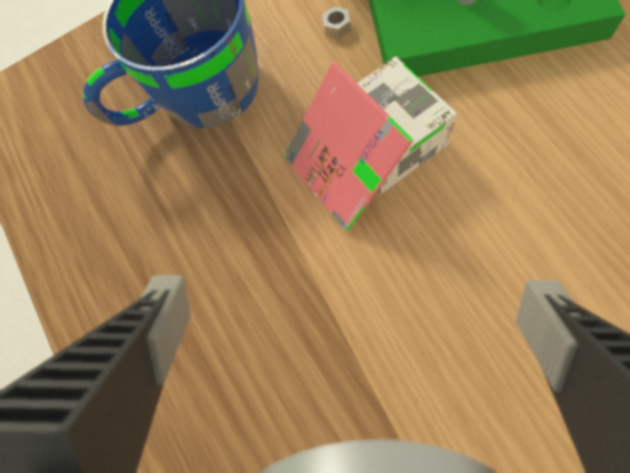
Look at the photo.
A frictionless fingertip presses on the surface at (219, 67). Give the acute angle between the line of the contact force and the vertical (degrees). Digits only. 88
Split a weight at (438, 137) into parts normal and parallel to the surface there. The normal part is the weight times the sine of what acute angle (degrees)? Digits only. 0
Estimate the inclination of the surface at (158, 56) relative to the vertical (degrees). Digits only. 10
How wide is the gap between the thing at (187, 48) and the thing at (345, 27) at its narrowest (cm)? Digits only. 5.5
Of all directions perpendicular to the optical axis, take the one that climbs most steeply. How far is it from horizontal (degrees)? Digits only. 22
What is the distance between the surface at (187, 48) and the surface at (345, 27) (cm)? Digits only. 12.1
